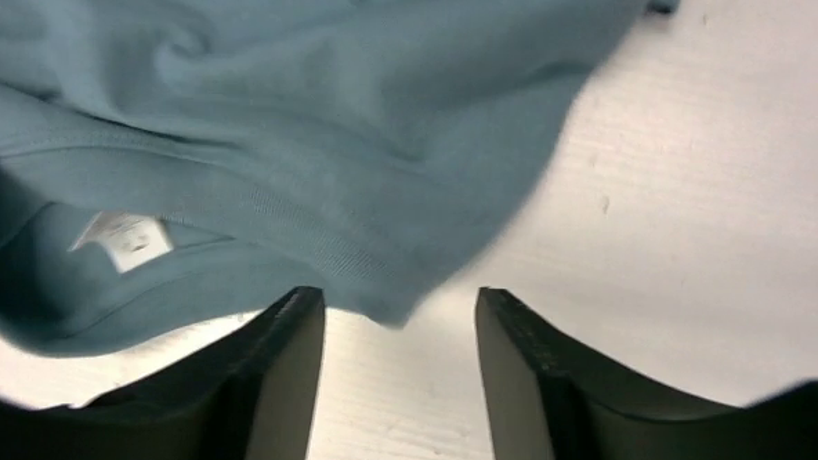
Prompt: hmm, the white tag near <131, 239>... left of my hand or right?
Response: To bring the tool in line with the white tag near <131, 239>, nudge it left.

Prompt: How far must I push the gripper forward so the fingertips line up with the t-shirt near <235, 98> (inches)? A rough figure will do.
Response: The approach depth from the fingertips to the t-shirt near <235, 98> is about 3 inches.

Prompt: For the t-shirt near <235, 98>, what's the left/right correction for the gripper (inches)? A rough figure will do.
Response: Measured sideways from the fingers, the position of the t-shirt near <235, 98> is 2 inches to the left.

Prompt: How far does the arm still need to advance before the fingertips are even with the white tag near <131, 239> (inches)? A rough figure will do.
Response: Depth-wise, along the approach, the white tag near <131, 239> lies in front of the fingers by 2 inches.

